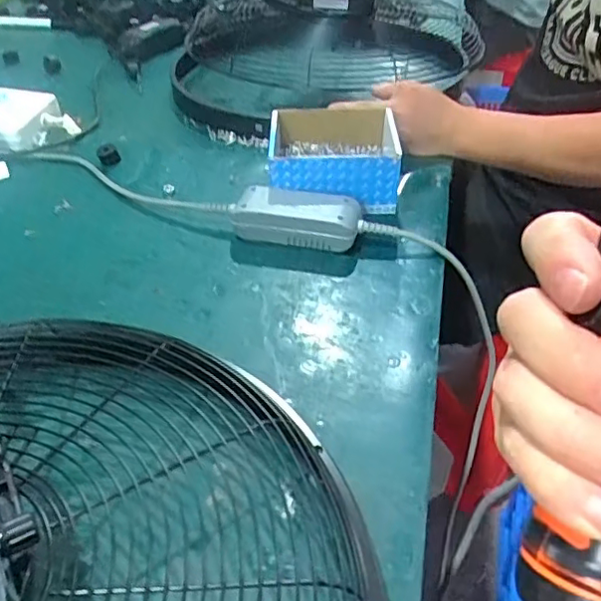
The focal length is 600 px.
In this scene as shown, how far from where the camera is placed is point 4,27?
106.7 centimetres

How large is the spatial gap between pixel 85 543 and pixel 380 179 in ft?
1.33

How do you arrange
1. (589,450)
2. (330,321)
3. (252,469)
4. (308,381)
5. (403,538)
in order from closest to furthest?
(589,450)
(403,538)
(252,469)
(308,381)
(330,321)

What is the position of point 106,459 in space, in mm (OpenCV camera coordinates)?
(-131, 107, 401)

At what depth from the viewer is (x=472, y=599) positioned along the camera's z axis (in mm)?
1035

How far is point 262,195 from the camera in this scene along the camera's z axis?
23.18 inches

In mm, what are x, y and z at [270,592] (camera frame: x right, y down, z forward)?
(-18, 169, 345)

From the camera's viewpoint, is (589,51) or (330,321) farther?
(589,51)

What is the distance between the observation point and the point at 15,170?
0.69 meters

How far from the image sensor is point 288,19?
83.9 centimetres

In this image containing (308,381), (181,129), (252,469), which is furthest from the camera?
(181,129)

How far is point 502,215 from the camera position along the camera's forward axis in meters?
0.79

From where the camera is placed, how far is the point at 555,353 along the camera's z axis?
0.574ft

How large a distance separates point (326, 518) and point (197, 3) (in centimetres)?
97.6

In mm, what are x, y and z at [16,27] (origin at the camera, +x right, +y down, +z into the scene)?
(-508, -488, 1063)

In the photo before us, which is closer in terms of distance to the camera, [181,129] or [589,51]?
[589,51]

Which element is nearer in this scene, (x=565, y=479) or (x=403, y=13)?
(x=565, y=479)

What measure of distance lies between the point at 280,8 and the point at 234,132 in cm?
22.0

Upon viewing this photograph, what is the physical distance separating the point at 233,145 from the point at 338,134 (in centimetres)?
14.3

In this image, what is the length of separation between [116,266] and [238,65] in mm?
393

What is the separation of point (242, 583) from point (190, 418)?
0.390ft

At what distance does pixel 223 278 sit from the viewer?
557mm

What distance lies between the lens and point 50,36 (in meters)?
1.04
